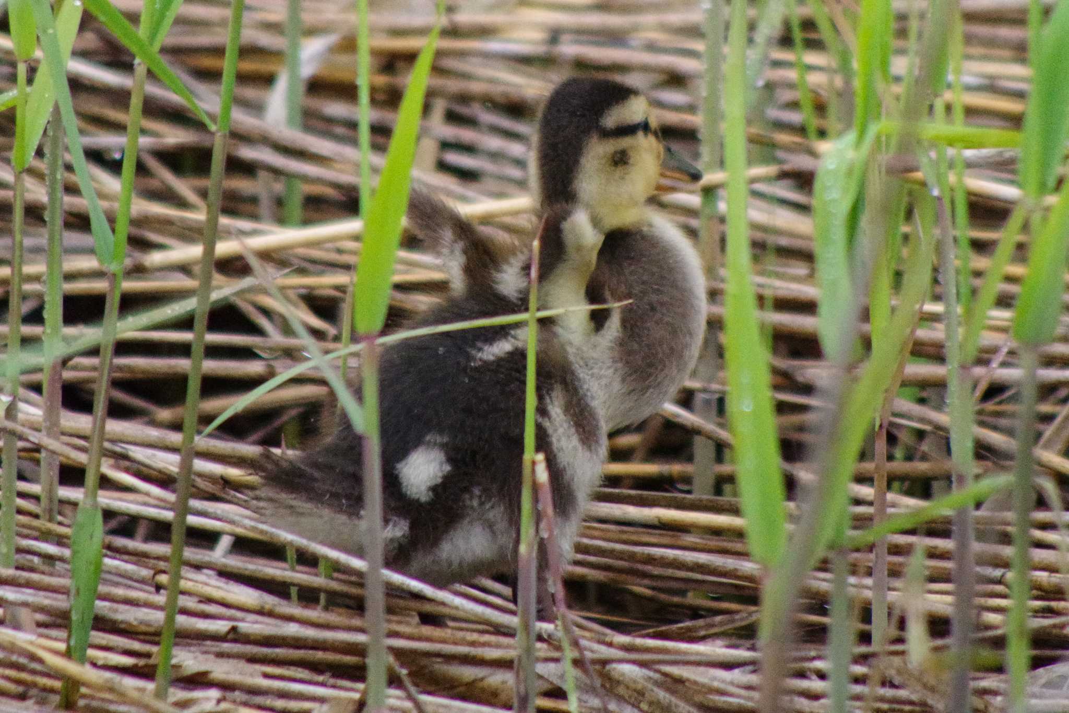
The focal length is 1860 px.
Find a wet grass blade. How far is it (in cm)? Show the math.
Position in the image: (391, 201)
Edges: (361, 331), (436, 26)
Apparent size = √((436 − 361)² + (331 − 26)²) = 314 px
Actual size ≈ 6.5 cm
Depth = focal length × actual size ÷ apparent size = 1860 × 6.5 ÷ 314 = 38.5 cm
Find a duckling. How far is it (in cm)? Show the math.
Position in the image: (486, 365)
Edges: (358, 549), (662, 143)
Apparent size = √((662 − 358)² + (549 − 143)²) = 507 px
Actual size ≈ 14.5 cm
Depth = focal length × actual size ÷ apparent size = 1860 × 14.5 ÷ 507 = 53.2 cm
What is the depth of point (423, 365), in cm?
52.1
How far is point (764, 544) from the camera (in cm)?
37.3
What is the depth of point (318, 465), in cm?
51.0
